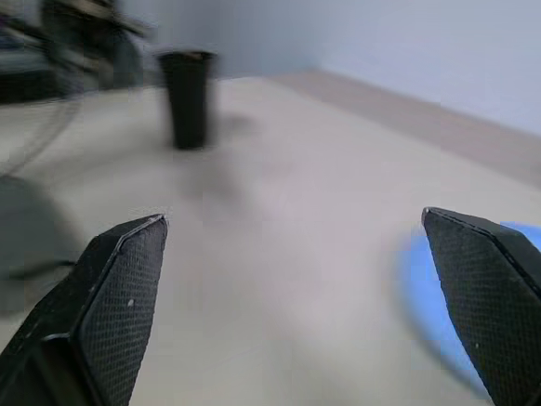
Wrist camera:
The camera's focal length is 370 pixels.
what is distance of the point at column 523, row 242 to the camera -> About 0.073 m.
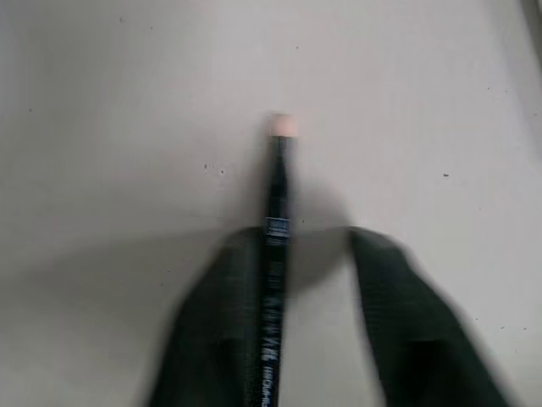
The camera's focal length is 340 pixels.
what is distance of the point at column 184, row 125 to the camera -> About 0.096 m.
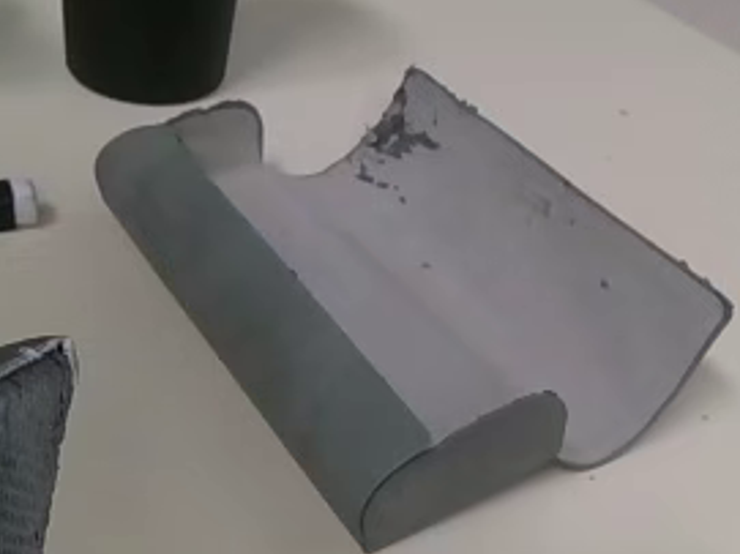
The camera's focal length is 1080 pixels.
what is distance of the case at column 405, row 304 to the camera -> About 0.320 m.
